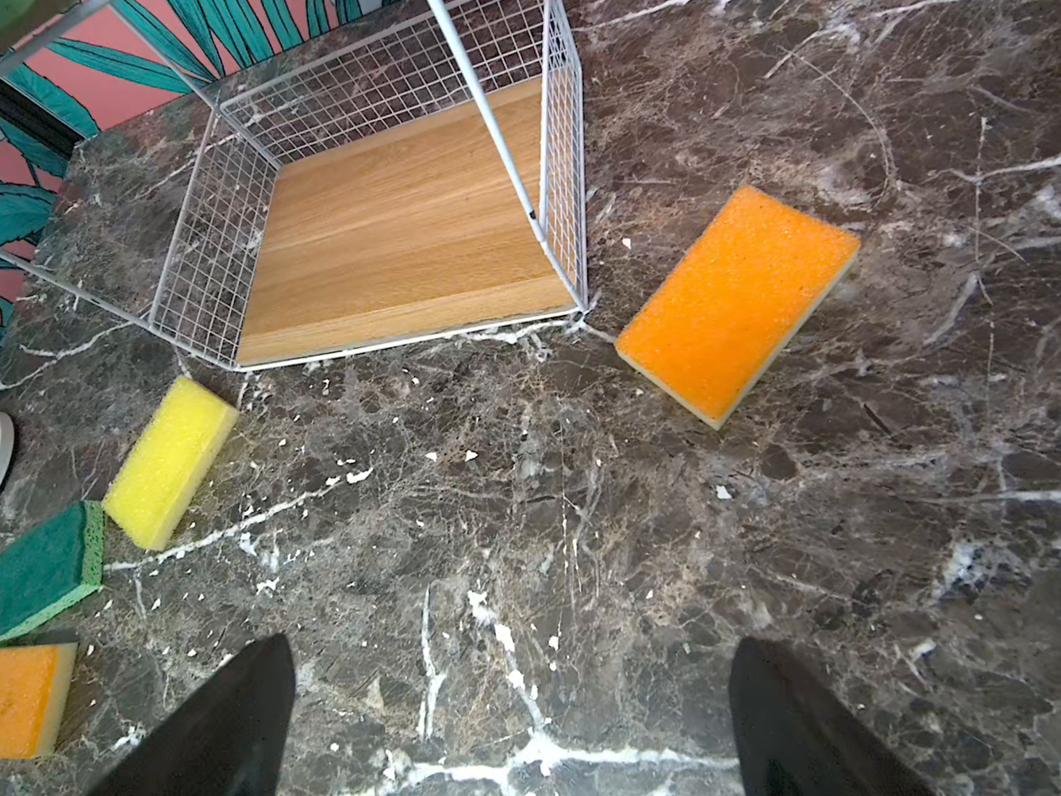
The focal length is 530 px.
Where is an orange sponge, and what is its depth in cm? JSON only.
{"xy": [740, 304], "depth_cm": 28.6}
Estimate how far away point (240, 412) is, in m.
0.44
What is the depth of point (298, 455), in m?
0.40
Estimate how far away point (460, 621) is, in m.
0.31
